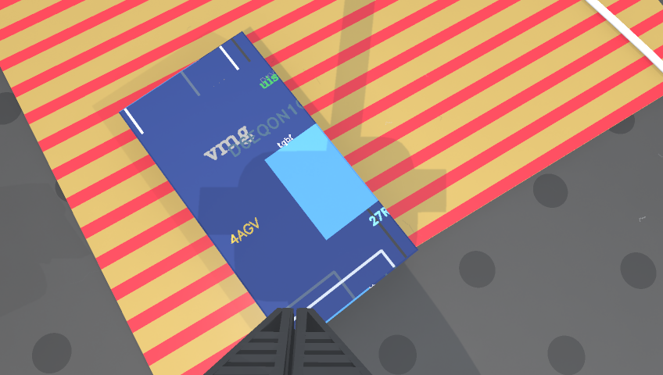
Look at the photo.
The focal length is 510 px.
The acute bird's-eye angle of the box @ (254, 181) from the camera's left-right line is 52°.
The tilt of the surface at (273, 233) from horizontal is 0°.
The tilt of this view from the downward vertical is 14°.
